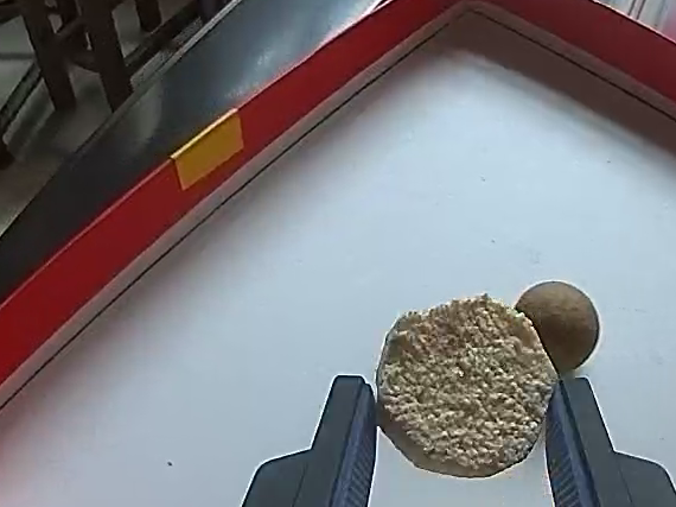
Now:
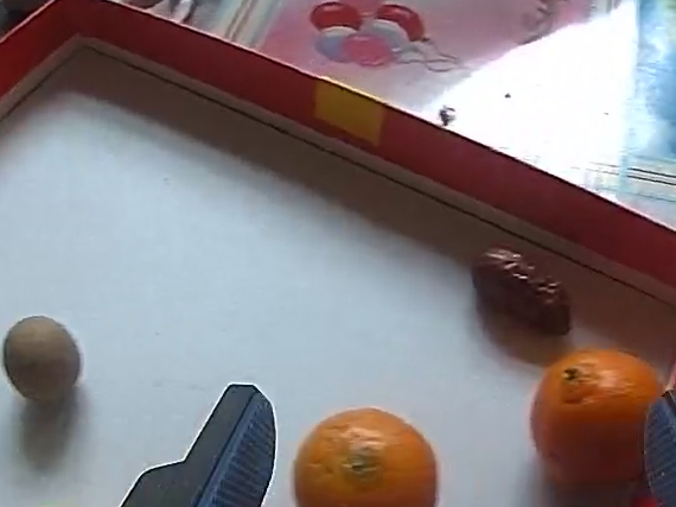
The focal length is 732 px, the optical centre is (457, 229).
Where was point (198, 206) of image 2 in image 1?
[649, 194]
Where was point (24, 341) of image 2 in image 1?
[557, 306]
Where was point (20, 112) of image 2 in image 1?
[409, 63]
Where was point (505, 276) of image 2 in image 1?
out of view
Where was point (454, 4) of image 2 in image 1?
out of view
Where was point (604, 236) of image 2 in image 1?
out of view
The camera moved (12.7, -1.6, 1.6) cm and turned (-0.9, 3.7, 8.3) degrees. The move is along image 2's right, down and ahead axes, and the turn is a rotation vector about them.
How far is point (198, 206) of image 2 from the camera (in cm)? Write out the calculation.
Match in image 1: (649, 194)
Lens distortion: too large to triangulate
Depth by eye ≈ 22.2 cm
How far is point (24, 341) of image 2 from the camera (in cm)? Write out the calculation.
Match in image 1: (557, 306)
Lens distortion: too large to triangulate
Depth by eye ≈ 16.4 cm
